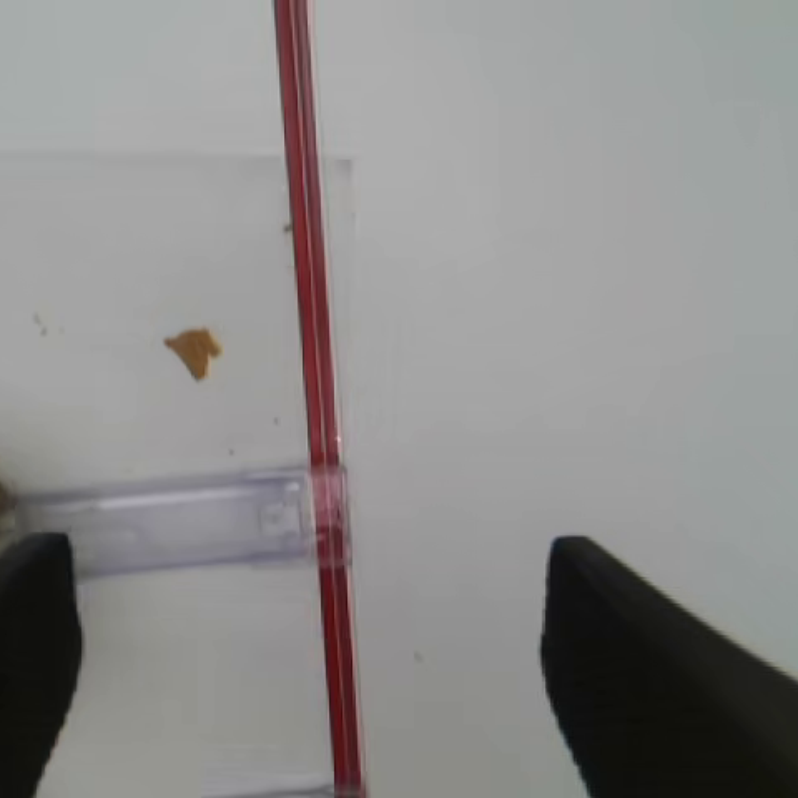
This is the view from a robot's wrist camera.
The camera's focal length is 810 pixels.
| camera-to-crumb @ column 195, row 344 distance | 0.276 m |
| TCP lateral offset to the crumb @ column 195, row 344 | 0.039 m to the left |
